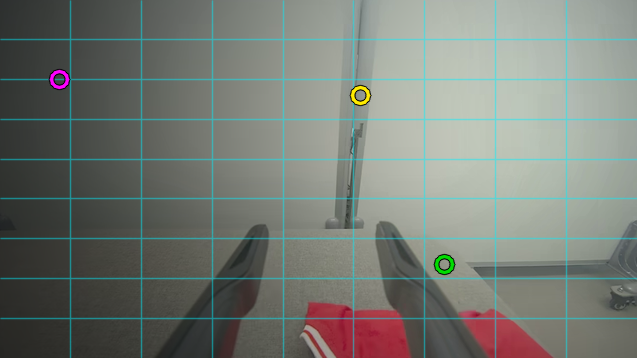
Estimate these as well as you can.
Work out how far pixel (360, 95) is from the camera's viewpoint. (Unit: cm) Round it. around 67 centimeters
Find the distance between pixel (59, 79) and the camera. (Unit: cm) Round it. around 63 centimeters
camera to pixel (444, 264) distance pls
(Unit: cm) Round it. around 38 centimeters
